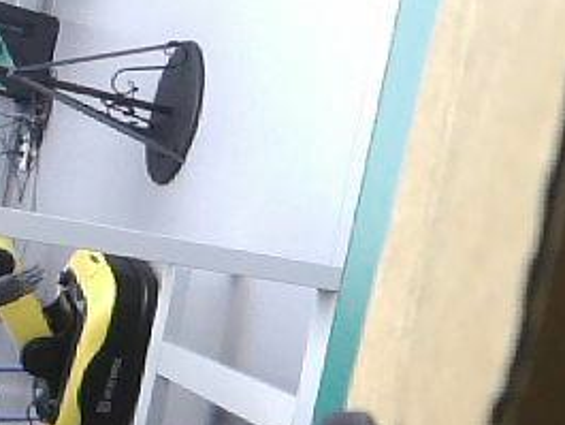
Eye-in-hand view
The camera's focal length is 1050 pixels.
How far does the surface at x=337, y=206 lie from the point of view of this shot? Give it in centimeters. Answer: Approx. 239.2 centimeters.
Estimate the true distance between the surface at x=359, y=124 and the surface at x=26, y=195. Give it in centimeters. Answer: Approx. 297.4 centimeters.
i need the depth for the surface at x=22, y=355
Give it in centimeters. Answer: Approx. 358.0 centimeters.
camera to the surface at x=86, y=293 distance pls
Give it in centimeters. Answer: Approx. 345.2 centimeters.
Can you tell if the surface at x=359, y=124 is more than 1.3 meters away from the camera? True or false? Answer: True.
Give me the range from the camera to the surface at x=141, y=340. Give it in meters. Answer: Approx. 3.225 meters.
